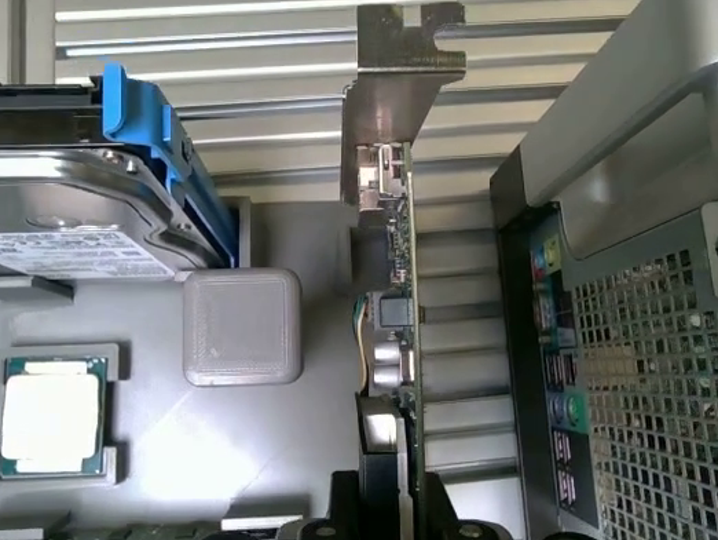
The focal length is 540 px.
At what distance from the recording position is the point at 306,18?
0.309 meters

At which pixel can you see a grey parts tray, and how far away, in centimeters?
(140, 460), 25.1 centimeters

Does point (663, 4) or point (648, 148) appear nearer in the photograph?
point (663, 4)

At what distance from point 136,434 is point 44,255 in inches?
4.00

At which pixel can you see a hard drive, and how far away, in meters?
[43,212], 0.153 meters

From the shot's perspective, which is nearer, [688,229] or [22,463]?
[688,229]

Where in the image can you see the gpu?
[389,309]

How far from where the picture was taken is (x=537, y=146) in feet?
0.741

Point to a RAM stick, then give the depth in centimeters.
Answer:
[114,536], 23.0 centimeters

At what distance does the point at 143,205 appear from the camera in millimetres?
153

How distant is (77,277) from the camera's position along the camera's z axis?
0.781ft

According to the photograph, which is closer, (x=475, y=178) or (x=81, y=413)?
(x=81, y=413)

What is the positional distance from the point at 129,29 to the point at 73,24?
0.031m

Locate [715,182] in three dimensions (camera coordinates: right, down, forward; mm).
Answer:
(90, -22, 138)

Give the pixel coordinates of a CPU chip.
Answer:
(51, 412)

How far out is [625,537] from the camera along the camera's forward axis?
196mm

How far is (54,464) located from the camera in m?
0.237

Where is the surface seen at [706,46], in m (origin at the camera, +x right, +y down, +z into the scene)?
(0.082, -0.053, 0.131)

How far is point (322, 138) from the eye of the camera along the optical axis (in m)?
0.297

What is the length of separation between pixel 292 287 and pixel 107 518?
189mm

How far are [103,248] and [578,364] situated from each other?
193 mm

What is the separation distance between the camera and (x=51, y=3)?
0.300 m
